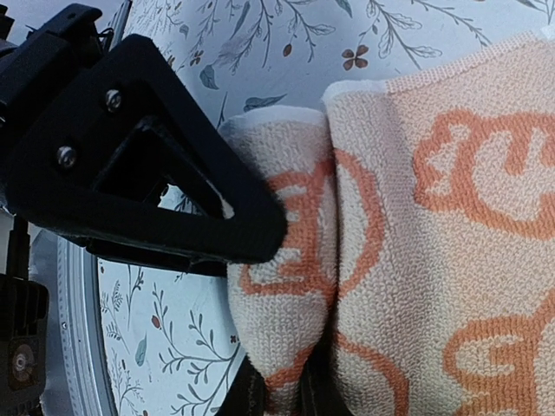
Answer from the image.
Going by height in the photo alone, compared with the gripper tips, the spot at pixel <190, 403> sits lower.
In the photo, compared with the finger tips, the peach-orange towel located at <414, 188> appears higher.
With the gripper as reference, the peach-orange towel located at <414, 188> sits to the right.
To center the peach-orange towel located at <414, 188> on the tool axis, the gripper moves 4.1 centimeters to the right and 5.5 centimeters up.
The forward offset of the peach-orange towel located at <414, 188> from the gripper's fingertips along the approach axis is 1.8 centimeters.
